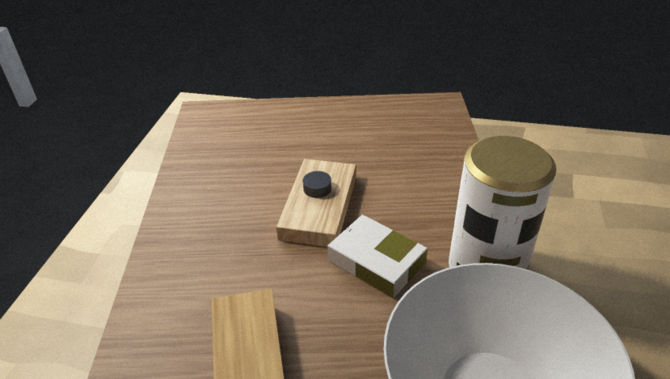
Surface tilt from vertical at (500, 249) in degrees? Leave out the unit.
0
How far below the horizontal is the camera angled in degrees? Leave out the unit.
40
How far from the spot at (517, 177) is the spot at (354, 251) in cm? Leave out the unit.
16
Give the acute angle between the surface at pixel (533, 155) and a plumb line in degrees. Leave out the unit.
90
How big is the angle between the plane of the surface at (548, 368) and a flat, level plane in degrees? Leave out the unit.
50
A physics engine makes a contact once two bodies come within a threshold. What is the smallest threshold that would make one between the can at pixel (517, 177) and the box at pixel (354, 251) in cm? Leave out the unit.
2
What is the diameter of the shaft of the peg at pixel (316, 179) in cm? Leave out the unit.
3
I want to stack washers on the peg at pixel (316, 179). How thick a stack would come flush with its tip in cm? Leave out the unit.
1
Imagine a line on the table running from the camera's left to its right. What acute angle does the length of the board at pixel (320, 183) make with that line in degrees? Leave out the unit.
78
